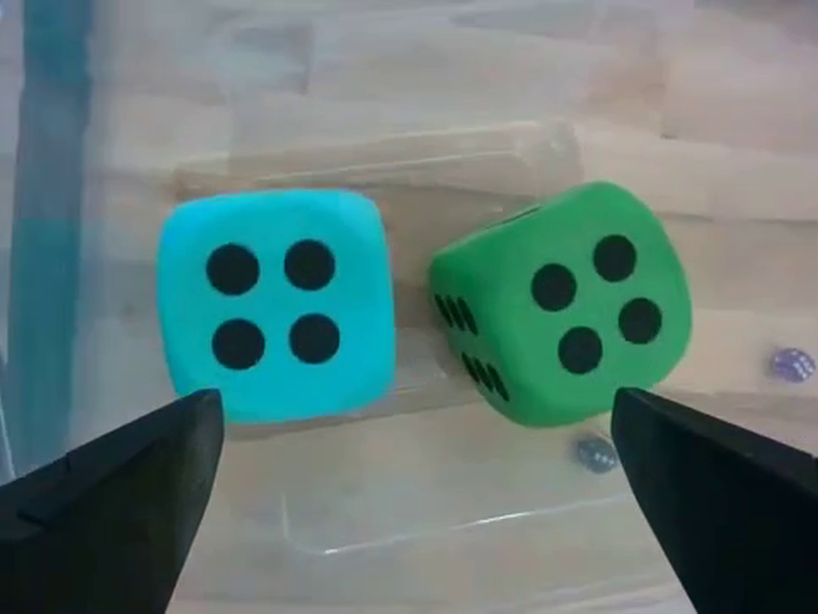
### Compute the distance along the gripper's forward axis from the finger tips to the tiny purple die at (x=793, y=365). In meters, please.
about 0.178 m

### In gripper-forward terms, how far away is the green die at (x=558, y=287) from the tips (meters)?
about 0.093 m

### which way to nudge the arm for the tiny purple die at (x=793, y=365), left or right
right

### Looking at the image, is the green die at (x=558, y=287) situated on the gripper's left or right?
right

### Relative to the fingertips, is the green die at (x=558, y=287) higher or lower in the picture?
higher

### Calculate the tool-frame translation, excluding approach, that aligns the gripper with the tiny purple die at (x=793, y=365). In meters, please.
right: 0.222 m, down: 0.076 m

